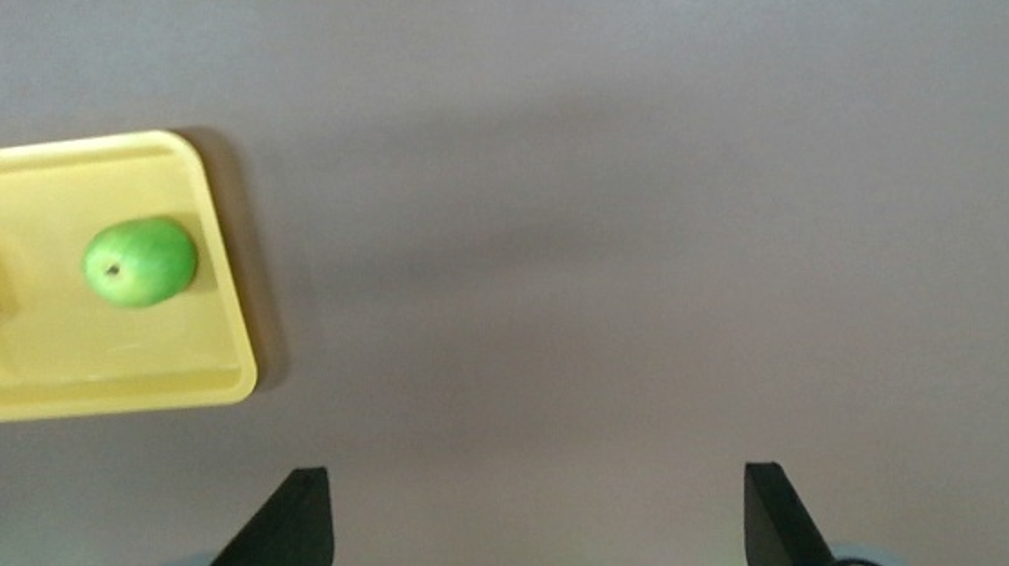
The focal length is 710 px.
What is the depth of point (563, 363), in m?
0.666
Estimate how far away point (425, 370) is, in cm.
67.9
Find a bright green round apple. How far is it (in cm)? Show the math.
Location: (142, 260)
Opposite edges: (140, 220), (140, 305)
Apparent size = 305 - 220 = 85 px
Physical size ≈ 7.5 cm
Depth = focal length * physical size / apparent size = 710 * 7.5 / 85 = 62.6 cm
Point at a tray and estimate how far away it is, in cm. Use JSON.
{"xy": [78, 356], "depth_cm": 70.3}
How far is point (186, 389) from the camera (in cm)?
67.9
